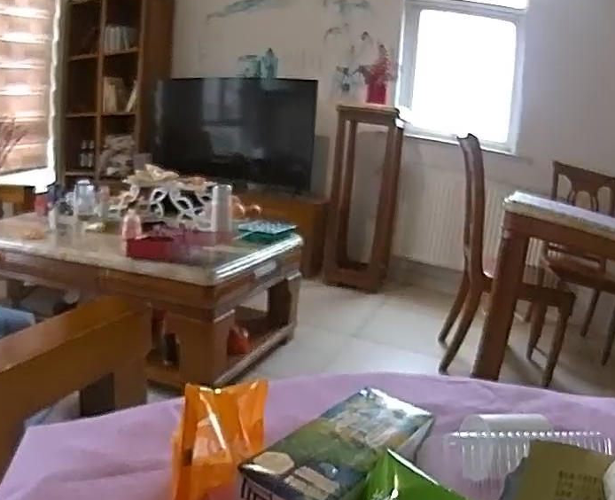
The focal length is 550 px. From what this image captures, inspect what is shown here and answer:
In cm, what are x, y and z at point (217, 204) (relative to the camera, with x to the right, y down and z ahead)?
(-33.7, -18.0, 208.6)

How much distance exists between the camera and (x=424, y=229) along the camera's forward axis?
3.454m

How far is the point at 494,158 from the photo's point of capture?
3.277 meters

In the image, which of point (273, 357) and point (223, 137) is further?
point (223, 137)

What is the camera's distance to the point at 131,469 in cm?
27.1

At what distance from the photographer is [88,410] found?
3.135 feet

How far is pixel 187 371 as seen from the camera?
5.737ft

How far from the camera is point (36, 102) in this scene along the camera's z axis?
371.1 cm

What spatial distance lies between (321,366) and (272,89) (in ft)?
6.706

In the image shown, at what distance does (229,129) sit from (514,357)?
2.290 meters

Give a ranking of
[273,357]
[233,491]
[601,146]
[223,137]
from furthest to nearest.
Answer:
[223,137], [601,146], [273,357], [233,491]

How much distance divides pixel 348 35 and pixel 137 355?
3.059 metres

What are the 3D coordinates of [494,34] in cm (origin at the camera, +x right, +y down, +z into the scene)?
(120.6, -144.3, 322.2)

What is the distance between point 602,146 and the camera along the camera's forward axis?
3.009m

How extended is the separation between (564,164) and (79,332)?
115.81 inches

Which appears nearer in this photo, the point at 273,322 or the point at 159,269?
the point at 159,269

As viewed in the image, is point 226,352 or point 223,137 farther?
point 223,137

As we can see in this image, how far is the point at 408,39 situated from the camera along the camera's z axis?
3.403 metres

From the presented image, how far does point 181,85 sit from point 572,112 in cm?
257.9

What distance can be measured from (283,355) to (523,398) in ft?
5.968

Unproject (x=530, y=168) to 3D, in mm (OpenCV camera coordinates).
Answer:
(1368, -557, 3197)

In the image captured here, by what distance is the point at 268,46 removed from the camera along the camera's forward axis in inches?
145.65

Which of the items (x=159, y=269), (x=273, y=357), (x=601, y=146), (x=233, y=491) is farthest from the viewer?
(x=601, y=146)
